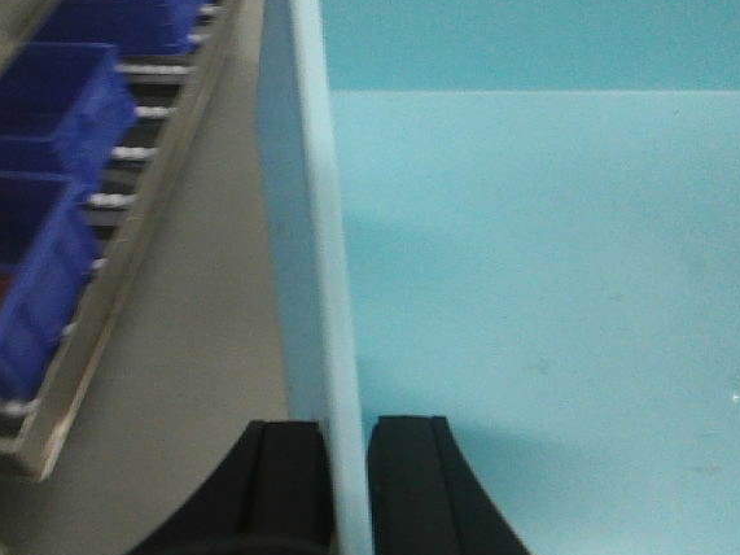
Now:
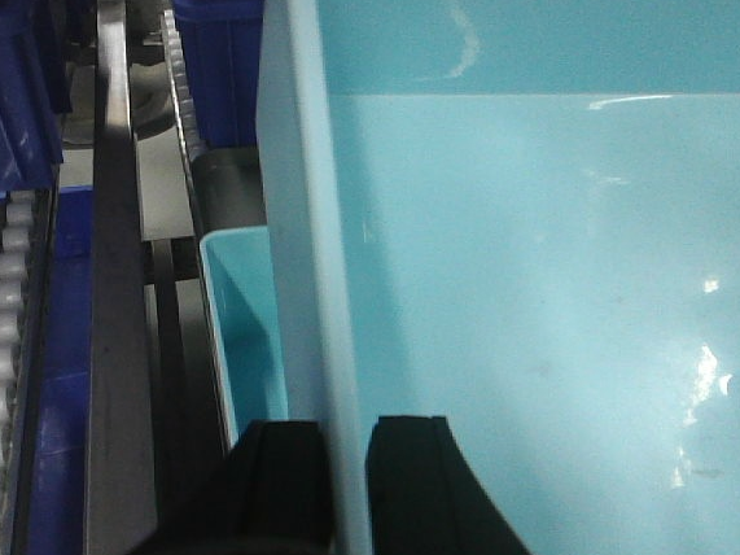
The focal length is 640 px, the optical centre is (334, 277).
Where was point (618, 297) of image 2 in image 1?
[613, 292]
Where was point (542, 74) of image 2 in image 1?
[537, 71]
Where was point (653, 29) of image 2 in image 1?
[648, 26]
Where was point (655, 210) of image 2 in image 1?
[649, 206]
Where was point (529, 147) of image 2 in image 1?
[524, 143]
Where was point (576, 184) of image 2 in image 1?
[570, 180]
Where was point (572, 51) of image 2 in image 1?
[567, 48]
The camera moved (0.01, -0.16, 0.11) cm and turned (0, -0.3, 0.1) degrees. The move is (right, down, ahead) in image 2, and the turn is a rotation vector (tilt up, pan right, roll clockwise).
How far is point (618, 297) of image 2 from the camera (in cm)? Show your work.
Same point in image 1: (613, 292)
Lens distortion: small
Without the rotation = (613, 292) rotated by (0, 0.3, -0.1) degrees = (617, 292)
Parallax in y = 292 - 297 = -5 px, too small to triangulate
Depth by eye: about 21.0 cm
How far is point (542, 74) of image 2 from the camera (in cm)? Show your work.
Same point in image 1: (537, 71)
Lens distortion: small
Without the rotation = (537, 71) rotated by (0, 0.3, -0.1) degrees = (540, 70)
Parallax in y = 70 - 74 = -4 px, too small to triangulate
Depth by eye: about 22.5 cm
